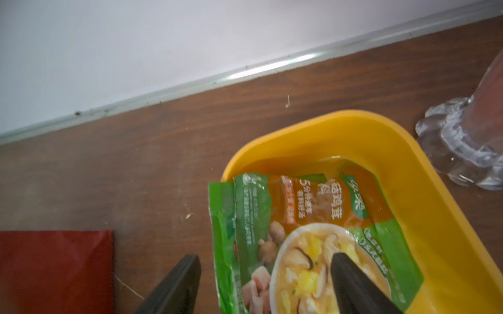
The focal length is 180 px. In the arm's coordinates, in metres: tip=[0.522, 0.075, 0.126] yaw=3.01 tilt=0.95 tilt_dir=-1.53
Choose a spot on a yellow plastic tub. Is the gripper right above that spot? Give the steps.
Yellow plastic tub: at (462, 287)
Where the gripper would land: (268, 256)
Offset right in the image ≈ 0.130 m
Offset up in the image ≈ -0.018 m
Image right, in the arm's axes = (cos(yaw), sin(yaw)) = (cos(3.01), sin(3.01)) = (-0.991, 0.131)
Image up, in the arm's axes = (-sin(yaw), cos(yaw)) = (-0.131, -0.991)
Move = offset right × image right + offset up × image up = 0.130 × (-0.991, 0.131) + (-0.018) × (-0.131, -0.991) = (-0.126, 0.035) m
Goal = tip + move = (0.522, 0.075) + (-0.126, 0.035) = (0.396, 0.110) m
Length of the move = √((-0.126)² + 0.035²) = 0.131 m
Lined up (within 0.02 m)? 0.131 ≥ 0.02, so no
